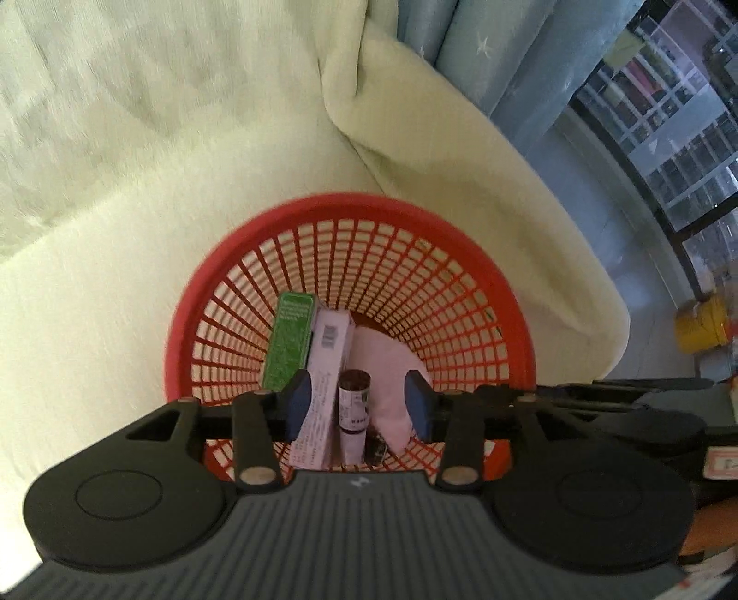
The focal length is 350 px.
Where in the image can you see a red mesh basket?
[466, 240]

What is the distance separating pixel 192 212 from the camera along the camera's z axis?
35.7 centimetres

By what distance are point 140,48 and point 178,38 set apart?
4.2cm

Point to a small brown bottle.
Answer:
(354,411)

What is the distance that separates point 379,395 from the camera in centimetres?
29.3

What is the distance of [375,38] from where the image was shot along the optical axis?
0.338 meters

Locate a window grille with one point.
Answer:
[669, 139]

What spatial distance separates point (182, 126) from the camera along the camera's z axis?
0.334 metres

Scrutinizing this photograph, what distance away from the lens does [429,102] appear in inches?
14.44

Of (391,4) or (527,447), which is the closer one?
(527,447)

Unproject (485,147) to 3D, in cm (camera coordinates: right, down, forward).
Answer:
(13.4, -17.3, 35.0)

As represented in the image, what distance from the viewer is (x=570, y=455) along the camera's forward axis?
62 mm

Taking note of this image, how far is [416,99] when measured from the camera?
14.67 inches

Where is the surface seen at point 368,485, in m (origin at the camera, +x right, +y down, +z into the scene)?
(0.000, 0.036, 0.061)

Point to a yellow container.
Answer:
(701,323)

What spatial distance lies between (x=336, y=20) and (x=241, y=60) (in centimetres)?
12.5

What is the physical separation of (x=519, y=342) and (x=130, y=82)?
422 mm

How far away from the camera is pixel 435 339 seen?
28.8 cm

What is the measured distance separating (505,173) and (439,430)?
330mm

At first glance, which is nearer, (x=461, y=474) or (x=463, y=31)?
(x=461, y=474)

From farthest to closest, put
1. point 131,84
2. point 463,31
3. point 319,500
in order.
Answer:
point 463,31
point 131,84
point 319,500

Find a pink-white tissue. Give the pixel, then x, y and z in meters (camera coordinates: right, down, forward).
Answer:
[388,369], at (0.018, 0.061, 0.301)
